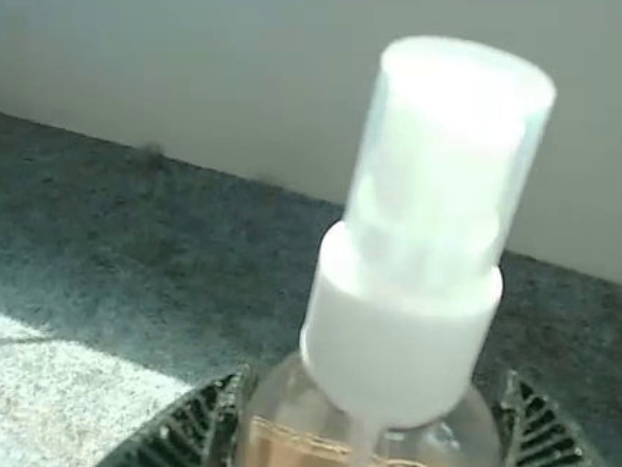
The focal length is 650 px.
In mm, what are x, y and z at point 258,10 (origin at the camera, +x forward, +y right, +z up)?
(259, -21, 87)

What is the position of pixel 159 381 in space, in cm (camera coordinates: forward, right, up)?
(21.0, -4.9, -4.8)

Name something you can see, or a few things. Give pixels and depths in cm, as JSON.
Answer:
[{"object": "capped bottle", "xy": [415, 332], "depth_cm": 7.6}]

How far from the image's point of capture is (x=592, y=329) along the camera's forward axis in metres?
0.241

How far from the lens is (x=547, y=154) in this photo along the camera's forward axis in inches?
9.71

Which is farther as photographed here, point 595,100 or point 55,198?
point 55,198

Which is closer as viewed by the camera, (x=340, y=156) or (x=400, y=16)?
(x=400, y=16)

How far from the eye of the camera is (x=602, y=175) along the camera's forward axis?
0.797 feet

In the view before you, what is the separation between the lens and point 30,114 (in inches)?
13.18

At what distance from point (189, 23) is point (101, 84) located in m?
0.061

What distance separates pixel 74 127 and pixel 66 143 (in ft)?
0.041

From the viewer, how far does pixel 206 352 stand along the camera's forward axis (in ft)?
0.724

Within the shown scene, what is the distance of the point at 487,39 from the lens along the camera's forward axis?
23.2 centimetres

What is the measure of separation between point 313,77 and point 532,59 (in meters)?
0.085

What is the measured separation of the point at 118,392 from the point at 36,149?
15.7cm

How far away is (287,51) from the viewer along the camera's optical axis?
264 mm

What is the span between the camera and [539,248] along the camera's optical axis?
0.882 ft

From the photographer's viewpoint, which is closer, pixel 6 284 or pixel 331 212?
pixel 6 284
